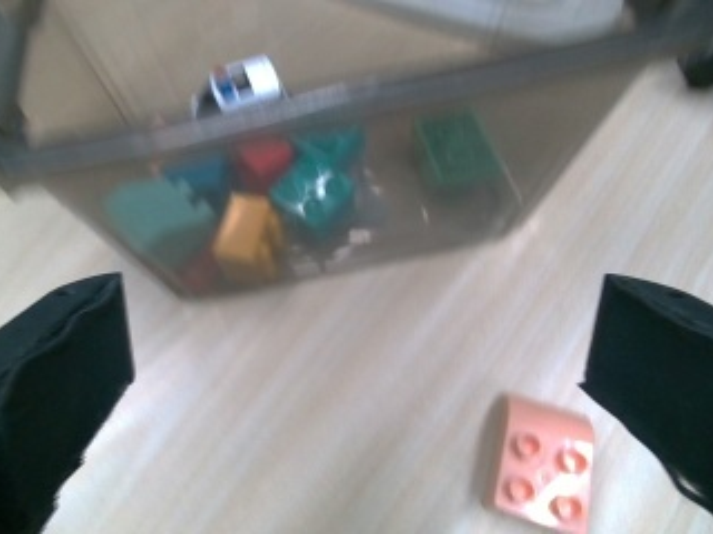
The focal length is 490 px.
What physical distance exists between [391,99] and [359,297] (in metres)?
0.128

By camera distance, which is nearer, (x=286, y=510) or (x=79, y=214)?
(x=79, y=214)

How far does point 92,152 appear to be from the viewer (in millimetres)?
119

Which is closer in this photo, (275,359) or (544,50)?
(544,50)

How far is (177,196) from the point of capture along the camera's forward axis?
0.500 feet

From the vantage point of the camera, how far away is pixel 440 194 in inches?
7.57

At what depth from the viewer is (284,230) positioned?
0.190 metres

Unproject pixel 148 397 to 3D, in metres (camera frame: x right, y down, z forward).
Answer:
(-0.097, 0.061, 0.217)

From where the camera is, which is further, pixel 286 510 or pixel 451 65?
pixel 286 510

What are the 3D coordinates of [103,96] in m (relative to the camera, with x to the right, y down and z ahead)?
(-0.125, -0.084, 0.229)

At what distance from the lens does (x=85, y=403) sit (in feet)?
0.238

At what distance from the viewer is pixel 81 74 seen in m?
0.210

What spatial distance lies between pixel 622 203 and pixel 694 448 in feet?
0.711

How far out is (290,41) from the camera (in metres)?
0.331

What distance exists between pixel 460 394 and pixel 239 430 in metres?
0.098

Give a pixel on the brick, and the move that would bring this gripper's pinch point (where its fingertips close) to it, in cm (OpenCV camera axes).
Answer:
(542, 461), offset (6.8, 6.5, 7.0)

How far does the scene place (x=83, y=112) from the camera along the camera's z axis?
20.3 cm

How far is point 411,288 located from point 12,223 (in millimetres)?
230
